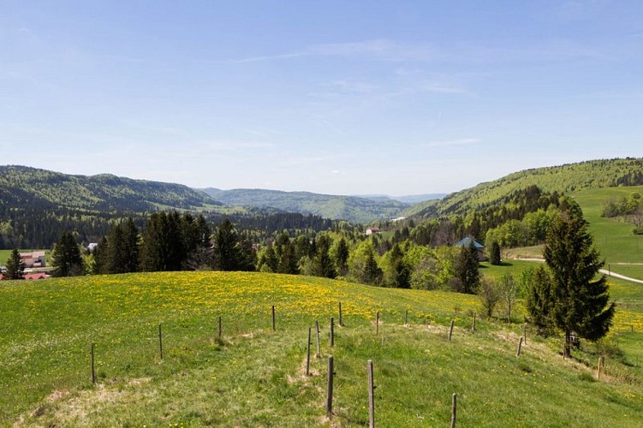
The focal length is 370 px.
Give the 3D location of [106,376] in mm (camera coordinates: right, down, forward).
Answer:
(-10882, 8216, 18562)

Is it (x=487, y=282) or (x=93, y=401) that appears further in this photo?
(x=487, y=282)

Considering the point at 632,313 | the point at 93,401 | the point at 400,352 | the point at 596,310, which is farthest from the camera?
the point at 632,313

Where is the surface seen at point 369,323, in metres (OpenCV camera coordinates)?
(4.03, 9.17, 30.80)

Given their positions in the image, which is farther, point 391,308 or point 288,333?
point 391,308

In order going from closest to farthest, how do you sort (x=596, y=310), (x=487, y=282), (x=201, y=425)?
(x=201, y=425)
(x=596, y=310)
(x=487, y=282)

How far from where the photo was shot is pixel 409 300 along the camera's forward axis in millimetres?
51812

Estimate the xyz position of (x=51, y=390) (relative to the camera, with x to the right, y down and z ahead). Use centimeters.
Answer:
(-1239, 812, 1684)

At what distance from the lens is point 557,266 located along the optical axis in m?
32.3

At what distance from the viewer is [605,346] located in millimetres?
35375

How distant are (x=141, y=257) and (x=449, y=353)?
72785mm

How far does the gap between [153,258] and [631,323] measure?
83.0 metres

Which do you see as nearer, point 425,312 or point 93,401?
point 93,401

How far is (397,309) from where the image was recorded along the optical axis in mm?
40156

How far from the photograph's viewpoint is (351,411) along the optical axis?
13.8 meters

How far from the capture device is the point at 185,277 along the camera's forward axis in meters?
53.2

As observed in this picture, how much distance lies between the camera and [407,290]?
68562 mm

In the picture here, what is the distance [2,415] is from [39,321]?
21.6 meters

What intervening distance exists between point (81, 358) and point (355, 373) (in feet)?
58.0

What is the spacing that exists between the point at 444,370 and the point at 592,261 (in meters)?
21.2

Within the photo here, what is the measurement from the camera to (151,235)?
75.1m

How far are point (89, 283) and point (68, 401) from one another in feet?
126

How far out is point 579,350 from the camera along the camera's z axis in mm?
34125
